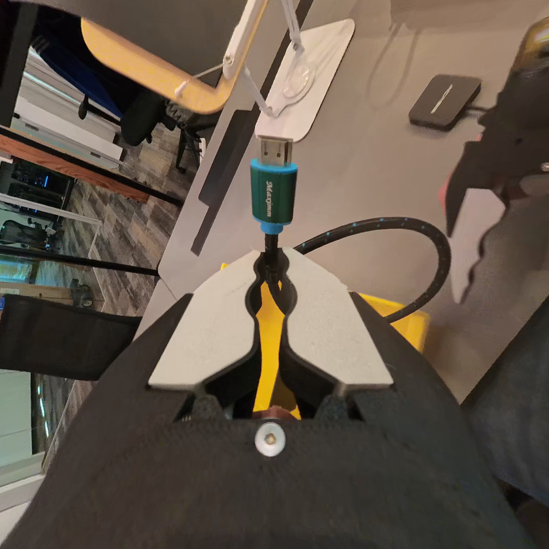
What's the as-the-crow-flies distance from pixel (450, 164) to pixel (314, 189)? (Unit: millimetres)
I'd say 199 mm.

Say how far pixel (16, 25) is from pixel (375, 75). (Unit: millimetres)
Just about 1606 mm.

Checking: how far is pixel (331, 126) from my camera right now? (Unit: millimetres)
Approximately 434 mm.

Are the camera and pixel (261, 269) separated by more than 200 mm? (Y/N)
N.

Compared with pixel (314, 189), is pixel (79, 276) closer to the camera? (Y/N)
N.

